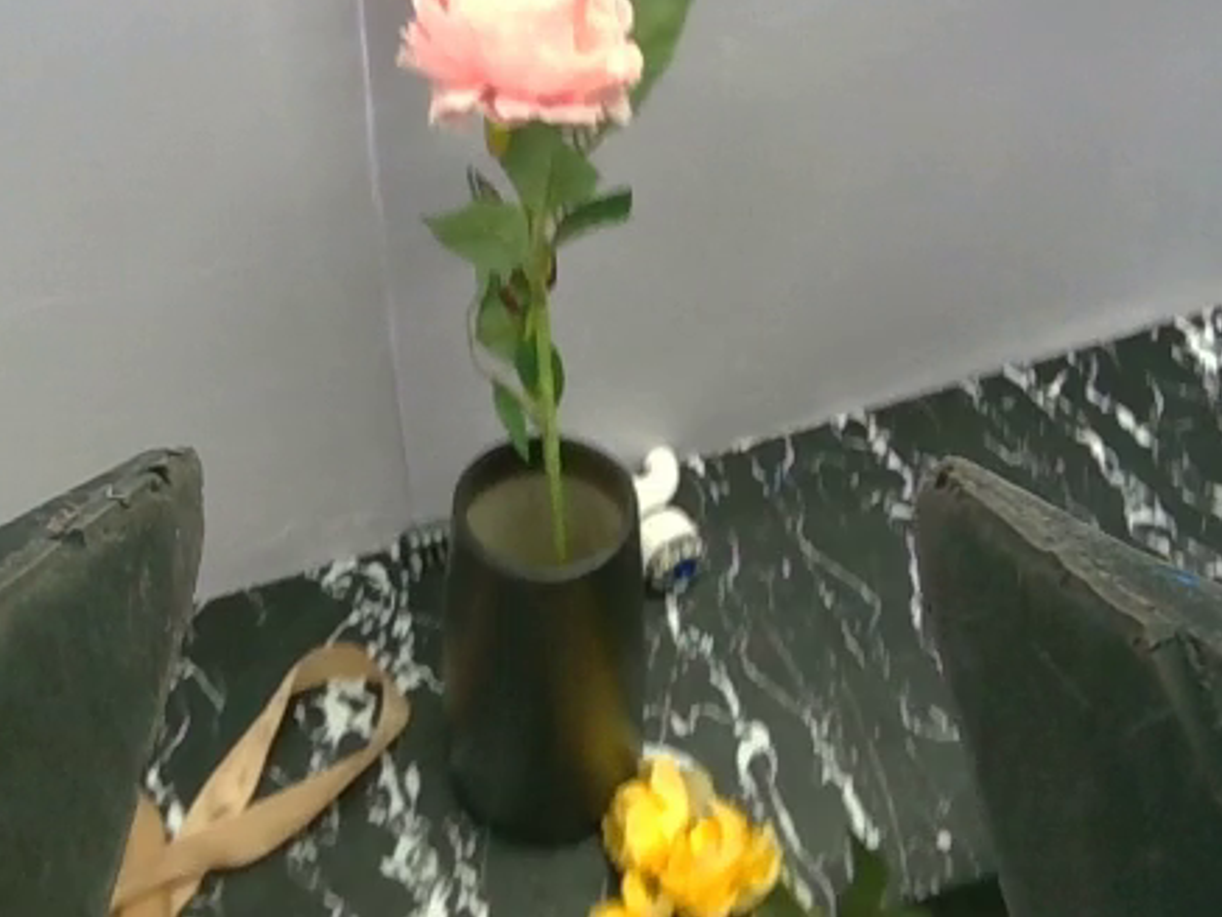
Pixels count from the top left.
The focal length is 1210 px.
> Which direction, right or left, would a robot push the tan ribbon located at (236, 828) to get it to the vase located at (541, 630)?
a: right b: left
a: right
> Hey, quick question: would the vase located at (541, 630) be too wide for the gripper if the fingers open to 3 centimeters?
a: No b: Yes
b: Yes
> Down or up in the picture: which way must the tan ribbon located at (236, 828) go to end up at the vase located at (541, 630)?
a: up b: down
a: up
